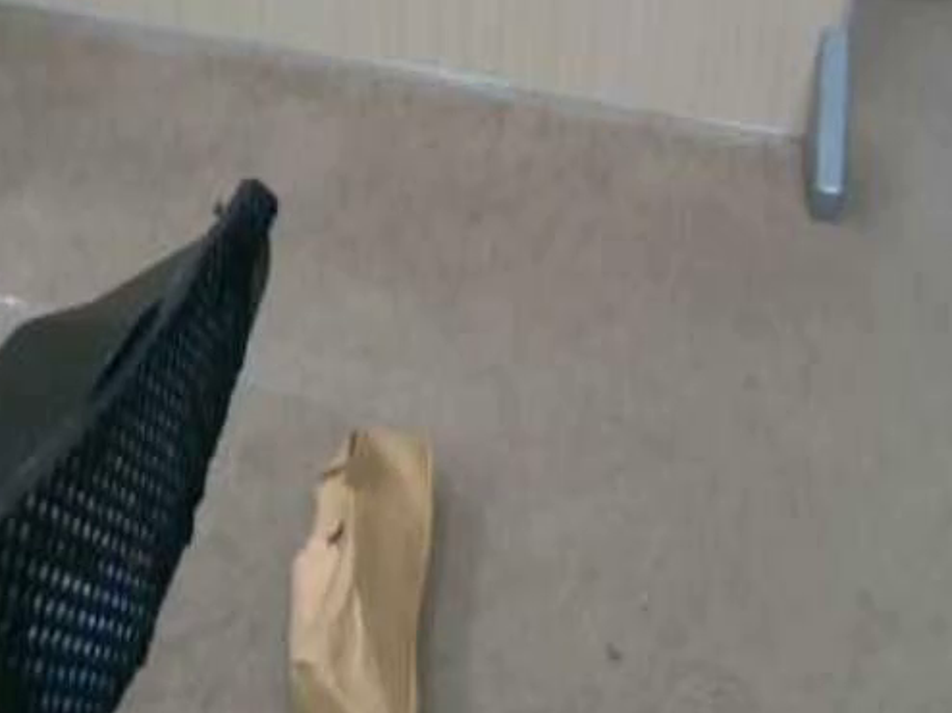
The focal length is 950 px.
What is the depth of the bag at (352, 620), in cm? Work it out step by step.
True size ≈ 7.7 cm
Opposite edges: (289, 615), (423, 626)
Apparent size = √((423 − 289)² + (626 − 615)²) = 134 px
Depth = focal length × true size ÷ apparent size = 950 × 7.7 ÷ 134 = 54.6 cm
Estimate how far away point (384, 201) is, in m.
0.924
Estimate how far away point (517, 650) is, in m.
0.592
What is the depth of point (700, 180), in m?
1.034
